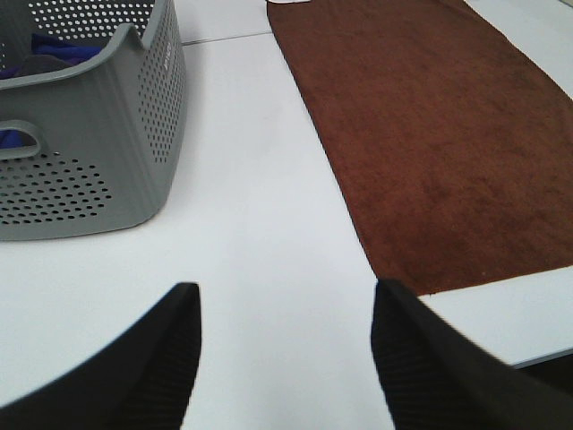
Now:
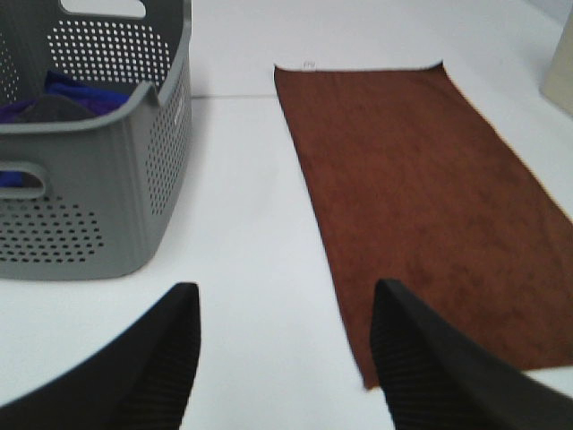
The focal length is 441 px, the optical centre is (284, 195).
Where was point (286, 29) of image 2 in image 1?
out of view
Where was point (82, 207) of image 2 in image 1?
[82, 160]
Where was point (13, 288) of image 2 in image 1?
[33, 250]
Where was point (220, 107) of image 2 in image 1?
[214, 51]
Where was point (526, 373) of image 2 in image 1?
[554, 274]
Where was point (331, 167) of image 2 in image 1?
[335, 96]
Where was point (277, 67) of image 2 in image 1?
[269, 2]
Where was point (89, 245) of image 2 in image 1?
[96, 198]
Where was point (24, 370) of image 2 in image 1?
[54, 325]
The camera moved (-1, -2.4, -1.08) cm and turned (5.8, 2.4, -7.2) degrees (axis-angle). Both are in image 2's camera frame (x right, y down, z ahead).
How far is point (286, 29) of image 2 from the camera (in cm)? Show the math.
Match in image 1: out of view, so can't triangulate
Depth: about 94.6 cm
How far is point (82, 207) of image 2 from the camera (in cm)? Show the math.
Match in image 1: (82, 160)
Lens distortion: small
Corrected for the turn = (82, 160) rotated by (-5.8, -2.4, 7.2) degrees = (64, 178)
Disparity in y = 178 - 207 = -29 px
Pixels from centre = 178 - 195 = -17 px
Depth = (focal length * move down - pixels from centre * move ahead) / disparity = (441 * (-2.4) - (-17) * (-1.08)) / (-29) = (-1058.4 - 18.36) / (-29) = -1076.76 / (-29) = 37.1 cm
